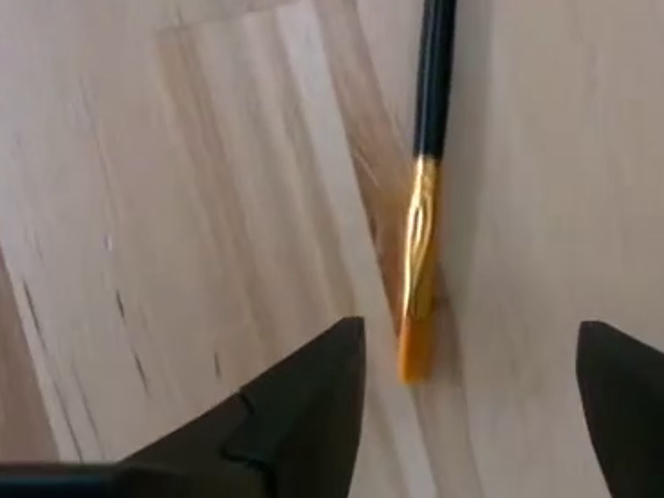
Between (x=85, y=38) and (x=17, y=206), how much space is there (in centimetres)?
4.4

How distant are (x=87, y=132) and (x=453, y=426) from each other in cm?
11.6

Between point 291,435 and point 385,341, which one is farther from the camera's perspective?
point 385,341

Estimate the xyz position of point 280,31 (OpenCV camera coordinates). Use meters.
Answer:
(-0.012, -0.054, 0.149)

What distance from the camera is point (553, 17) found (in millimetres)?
145

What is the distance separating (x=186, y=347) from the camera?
151 mm

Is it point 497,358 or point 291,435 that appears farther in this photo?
point 497,358

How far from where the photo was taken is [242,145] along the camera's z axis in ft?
0.491

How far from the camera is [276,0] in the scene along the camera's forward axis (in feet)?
0.488

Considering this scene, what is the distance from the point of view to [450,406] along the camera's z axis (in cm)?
14.8

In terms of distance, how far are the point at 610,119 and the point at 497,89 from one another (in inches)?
1.24

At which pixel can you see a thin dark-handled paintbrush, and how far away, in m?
[430, 141], 0.143 m

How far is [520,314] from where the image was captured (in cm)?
14.7

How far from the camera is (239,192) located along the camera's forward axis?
15.0 cm

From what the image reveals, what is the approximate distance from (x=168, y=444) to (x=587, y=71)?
13.4 centimetres

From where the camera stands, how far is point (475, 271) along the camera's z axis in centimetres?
14.7

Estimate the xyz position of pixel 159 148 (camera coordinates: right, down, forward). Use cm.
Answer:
(-4.1, -2.4, 15.1)

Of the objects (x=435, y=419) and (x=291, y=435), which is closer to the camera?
(x=291, y=435)
